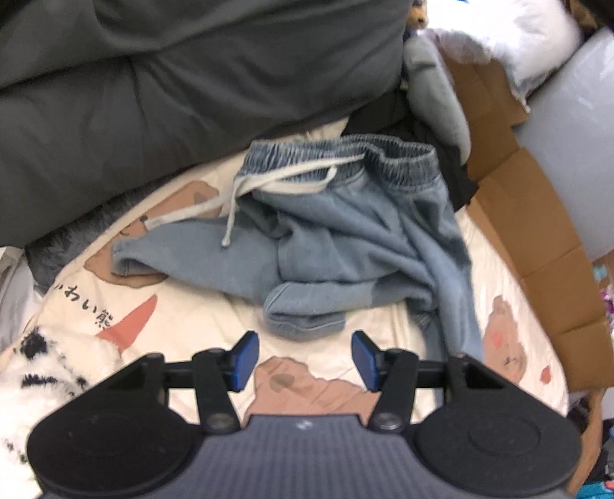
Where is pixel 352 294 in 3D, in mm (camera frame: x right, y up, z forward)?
(58, -38, 337)

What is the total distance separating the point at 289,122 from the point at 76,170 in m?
0.32

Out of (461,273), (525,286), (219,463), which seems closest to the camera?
(219,463)

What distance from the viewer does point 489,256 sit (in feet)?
1.89

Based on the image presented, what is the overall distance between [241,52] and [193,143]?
136 mm

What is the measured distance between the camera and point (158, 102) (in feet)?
0.81

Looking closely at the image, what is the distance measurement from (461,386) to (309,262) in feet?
0.86

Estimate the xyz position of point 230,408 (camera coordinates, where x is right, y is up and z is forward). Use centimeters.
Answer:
(-1.9, -3.6, 6.1)

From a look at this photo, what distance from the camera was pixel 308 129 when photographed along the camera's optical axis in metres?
0.45

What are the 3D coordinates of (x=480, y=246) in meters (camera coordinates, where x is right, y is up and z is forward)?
(0.422, 0.042, 0.574)

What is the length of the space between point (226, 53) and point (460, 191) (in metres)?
0.44

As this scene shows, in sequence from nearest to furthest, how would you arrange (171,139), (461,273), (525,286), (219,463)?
1. (219,463)
2. (171,139)
3. (461,273)
4. (525,286)

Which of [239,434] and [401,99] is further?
[401,99]

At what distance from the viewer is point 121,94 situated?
0.21m

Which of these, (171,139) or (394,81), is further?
(394,81)

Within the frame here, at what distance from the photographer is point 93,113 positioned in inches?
7.68

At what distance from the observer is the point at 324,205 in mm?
313

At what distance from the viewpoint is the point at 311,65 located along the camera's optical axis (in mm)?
312

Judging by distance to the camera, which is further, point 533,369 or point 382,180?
point 533,369

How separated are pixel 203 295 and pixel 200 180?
0.17 metres

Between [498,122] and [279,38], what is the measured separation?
59.7 cm

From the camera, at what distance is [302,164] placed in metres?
0.30

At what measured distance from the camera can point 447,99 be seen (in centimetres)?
38.5
